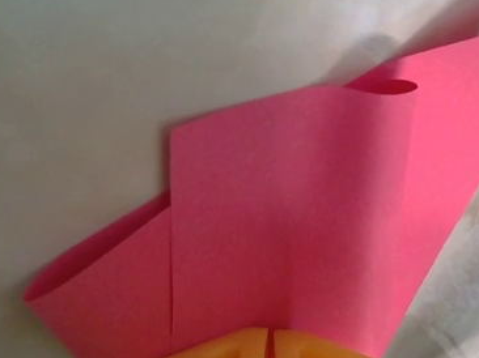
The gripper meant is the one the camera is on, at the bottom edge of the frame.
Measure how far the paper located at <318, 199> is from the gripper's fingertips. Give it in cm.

around 3.5 cm

